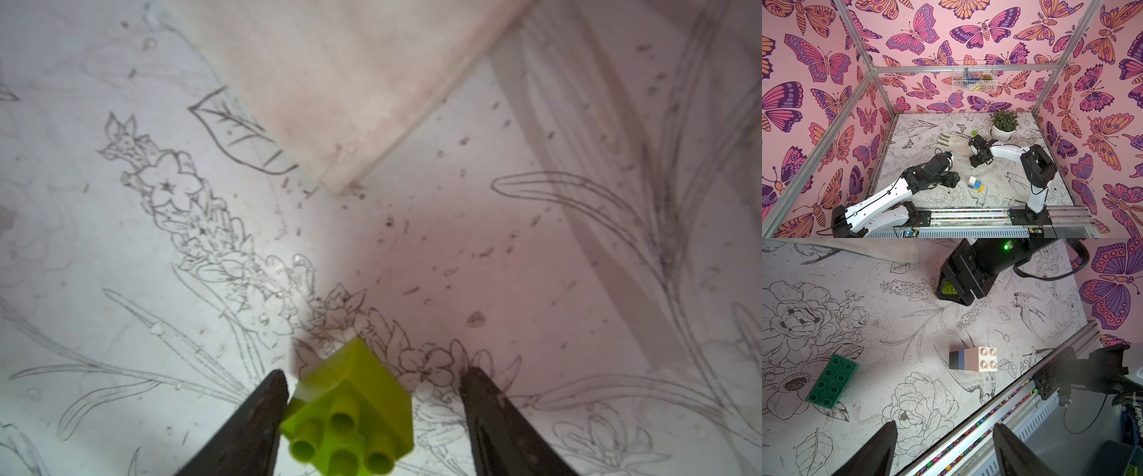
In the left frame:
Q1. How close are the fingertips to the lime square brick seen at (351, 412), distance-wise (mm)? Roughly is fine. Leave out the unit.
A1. 21

